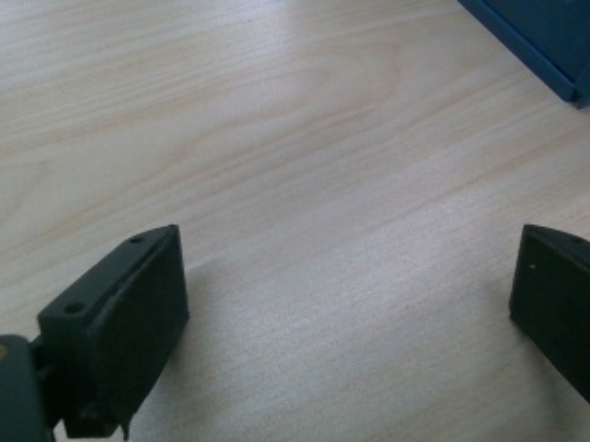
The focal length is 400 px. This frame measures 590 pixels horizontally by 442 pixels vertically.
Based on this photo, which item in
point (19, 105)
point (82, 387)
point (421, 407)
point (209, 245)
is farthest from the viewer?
point (19, 105)

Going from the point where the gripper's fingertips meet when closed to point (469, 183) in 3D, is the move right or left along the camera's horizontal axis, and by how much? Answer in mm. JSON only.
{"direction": "right", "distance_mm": 41}

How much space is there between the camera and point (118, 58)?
0.511 feet

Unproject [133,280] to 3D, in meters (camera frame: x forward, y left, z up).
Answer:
(0.070, 0.028, -0.010)

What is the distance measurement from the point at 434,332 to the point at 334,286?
0.028 m

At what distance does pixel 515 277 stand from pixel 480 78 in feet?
0.299

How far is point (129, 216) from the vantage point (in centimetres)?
12.2

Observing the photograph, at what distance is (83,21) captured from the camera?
0.548 ft

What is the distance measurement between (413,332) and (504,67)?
0.110m

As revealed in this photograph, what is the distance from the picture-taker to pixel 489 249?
113 millimetres

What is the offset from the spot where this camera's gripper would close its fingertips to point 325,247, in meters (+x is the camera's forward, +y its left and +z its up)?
(0.002, 0.005, 0.000)

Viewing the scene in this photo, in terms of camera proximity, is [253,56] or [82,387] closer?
[82,387]

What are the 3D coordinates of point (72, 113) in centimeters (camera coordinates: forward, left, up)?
(14.2, 7.8, 3.8)

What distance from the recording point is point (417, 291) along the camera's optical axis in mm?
108

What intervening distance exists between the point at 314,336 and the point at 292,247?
0.085ft

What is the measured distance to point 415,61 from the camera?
151mm

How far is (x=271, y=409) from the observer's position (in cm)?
9.5

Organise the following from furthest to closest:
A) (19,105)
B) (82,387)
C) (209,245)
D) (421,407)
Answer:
(19,105), (209,245), (421,407), (82,387)

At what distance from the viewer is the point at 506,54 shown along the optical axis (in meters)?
0.152

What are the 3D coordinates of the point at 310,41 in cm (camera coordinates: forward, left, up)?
(15.8, -0.6, 7.1)

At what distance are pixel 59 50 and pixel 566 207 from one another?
0.190 m

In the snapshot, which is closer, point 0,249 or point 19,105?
point 0,249

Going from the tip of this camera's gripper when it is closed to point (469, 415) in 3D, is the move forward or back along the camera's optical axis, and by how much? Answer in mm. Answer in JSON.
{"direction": "back", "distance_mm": 20}

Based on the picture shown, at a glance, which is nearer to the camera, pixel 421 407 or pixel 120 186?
pixel 421 407

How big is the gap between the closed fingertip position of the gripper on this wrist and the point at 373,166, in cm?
3.1

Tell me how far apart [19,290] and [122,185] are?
0.040m

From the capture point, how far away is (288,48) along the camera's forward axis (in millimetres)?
156
